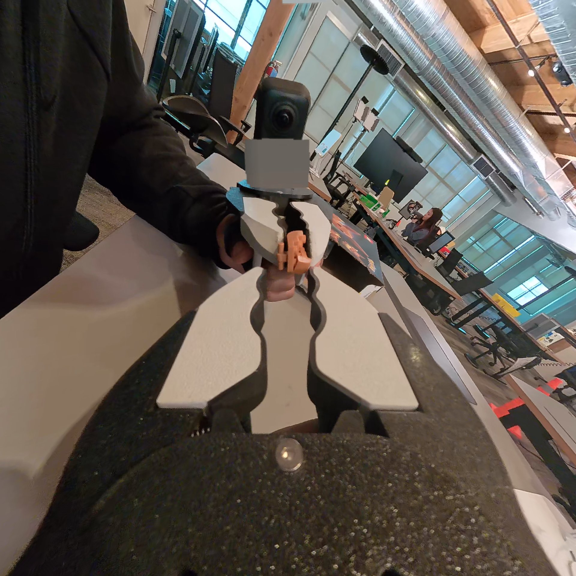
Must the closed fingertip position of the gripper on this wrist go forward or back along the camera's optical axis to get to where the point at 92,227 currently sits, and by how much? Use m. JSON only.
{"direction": "forward", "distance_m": 0.242}

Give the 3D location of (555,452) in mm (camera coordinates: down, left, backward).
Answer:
(809, -1316, -1190)

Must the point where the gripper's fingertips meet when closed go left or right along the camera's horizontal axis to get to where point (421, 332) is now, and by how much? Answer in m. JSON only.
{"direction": "right", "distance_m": 0.334}

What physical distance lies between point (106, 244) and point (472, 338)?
569.7cm

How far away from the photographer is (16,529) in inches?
4.30

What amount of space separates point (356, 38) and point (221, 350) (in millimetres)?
6972

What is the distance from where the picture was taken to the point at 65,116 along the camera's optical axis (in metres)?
0.197

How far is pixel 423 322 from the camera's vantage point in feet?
2.214

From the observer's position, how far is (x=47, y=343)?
0.162 m

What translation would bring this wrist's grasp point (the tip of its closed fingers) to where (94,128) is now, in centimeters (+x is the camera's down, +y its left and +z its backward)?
(-13.8, 17.9, -8.0)

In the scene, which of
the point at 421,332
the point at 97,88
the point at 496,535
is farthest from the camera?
the point at 421,332

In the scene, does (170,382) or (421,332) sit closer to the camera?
(170,382)

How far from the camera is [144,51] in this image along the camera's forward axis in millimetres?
2965

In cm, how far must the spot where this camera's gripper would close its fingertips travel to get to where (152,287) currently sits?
16.7

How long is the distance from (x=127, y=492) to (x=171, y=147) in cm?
36.4

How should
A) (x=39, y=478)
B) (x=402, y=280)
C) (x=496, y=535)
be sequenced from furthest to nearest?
(x=402, y=280) > (x=39, y=478) > (x=496, y=535)

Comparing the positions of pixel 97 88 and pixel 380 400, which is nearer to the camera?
pixel 380 400

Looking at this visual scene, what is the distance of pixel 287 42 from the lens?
15.819 ft

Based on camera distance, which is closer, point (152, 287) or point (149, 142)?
point (152, 287)

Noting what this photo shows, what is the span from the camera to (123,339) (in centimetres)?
19.1

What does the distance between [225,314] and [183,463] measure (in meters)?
0.051

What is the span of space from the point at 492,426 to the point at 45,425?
0.659 metres

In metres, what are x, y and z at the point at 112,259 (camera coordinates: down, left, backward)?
(-0.028, 0.173, -0.238)

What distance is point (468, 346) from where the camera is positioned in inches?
159.43

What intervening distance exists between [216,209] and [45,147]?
0.473ft

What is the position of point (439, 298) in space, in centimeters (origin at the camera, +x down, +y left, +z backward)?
(11.6, -170.0, -270.4)

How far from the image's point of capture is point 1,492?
0.113m
